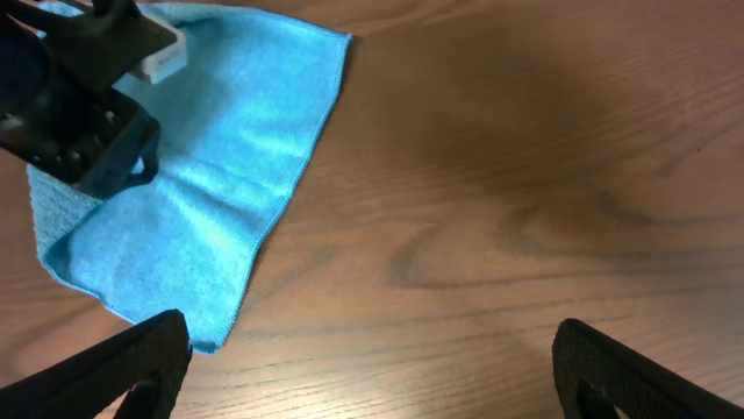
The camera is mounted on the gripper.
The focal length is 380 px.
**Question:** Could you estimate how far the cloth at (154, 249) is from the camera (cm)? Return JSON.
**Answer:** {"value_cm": 31.2}

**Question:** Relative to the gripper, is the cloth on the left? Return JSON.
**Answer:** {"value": true}

